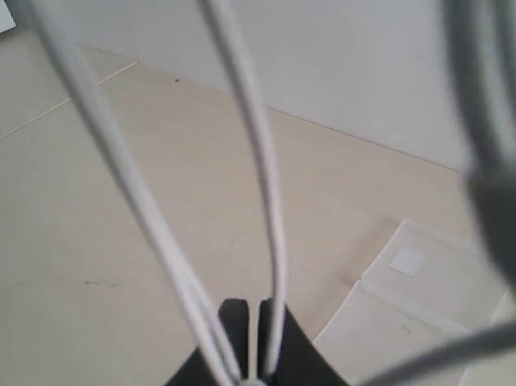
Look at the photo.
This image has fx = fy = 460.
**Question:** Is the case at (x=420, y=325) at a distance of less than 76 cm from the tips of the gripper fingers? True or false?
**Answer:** true

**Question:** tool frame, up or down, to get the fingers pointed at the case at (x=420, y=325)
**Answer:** down

